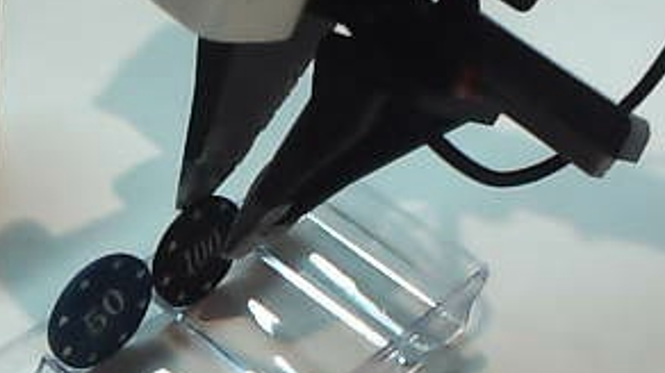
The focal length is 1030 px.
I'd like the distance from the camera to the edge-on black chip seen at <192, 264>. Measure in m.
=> 0.319 metres.
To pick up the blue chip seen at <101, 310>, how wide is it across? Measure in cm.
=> 3.6 centimetres.
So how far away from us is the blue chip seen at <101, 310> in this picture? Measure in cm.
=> 30.0 centimetres.
